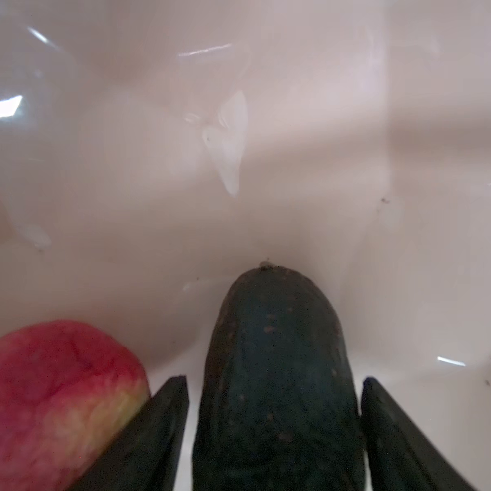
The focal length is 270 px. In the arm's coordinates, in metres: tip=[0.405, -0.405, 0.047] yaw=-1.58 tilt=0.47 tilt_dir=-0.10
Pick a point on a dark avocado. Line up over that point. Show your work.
Dark avocado: at (276, 361)
Where the gripper would land: (270, 396)
Gap right in the picture ≈ 0.001 m
Gap up in the picture ≈ 0.021 m
Picture right, in the arm's axes = (cos(yaw), sin(yaw)) = (cos(-1.58), sin(-1.58)) = (-0.009, -1.000)
Picture up, in the arm's axes = (-sin(yaw), cos(yaw)) = (1.000, -0.009)
Move = gap right · picture right + gap up · picture up = 0.001 · (-0.009, -1.000) + 0.021 · (1.000, -0.009) = (0.021, -0.001) m
New position = tip + move = (0.405, -0.405) + (0.021, -0.001) = (0.426, -0.406) m
Distance to move = √(0.021² + (-0.001)²) = 0.021 m
Lined up before moving (within 0.02 m)? 0.021 ≥ 0.02, so no
